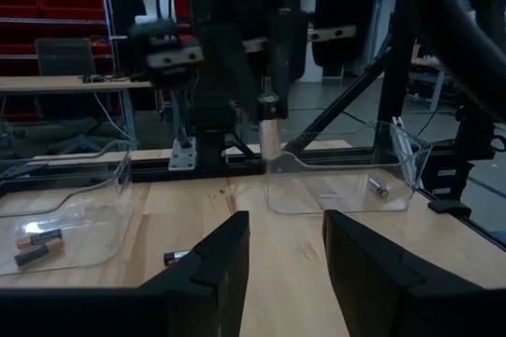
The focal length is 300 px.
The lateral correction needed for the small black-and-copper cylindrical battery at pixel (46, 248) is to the left.
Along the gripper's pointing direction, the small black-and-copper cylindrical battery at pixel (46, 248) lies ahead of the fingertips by 21.9 centimeters.
